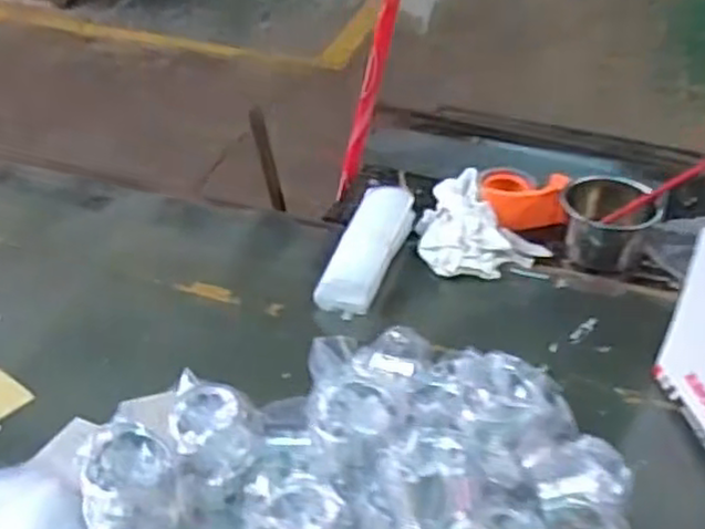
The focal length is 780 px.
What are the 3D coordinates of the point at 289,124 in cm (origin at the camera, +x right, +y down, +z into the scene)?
(-20.8, -46.1, 271.6)

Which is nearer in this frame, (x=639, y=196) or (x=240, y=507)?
(x=240, y=507)

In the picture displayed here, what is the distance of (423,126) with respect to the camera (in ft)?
4.386

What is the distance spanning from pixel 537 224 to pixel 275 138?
171.1cm

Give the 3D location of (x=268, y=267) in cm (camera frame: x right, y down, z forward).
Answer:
(-10.7, 0.7, 101.5)

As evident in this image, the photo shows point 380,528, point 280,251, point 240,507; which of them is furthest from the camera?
point 280,251

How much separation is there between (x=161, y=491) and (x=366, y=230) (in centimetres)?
46.4

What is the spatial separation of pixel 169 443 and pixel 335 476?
15.1 cm

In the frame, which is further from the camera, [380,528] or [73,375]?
[73,375]

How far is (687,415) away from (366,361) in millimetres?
348

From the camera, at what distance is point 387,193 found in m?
1.079

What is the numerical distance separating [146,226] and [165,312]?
183 mm

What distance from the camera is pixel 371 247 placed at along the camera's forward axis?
99.9 centimetres

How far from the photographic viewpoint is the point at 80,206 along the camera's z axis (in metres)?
1.137

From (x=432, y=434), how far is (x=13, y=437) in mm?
462

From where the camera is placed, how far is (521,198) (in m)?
1.100

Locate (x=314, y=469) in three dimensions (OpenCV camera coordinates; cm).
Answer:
(-3.2, 17.8, 65.5)

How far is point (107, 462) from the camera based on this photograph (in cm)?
66.1

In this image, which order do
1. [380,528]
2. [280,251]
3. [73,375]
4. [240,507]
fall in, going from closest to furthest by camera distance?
[380,528]
[240,507]
[73,375]
[280,251]

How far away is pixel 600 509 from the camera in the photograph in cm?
59.0

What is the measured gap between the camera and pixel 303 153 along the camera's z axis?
2.742 m

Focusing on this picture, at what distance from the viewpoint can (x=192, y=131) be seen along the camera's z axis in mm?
2566
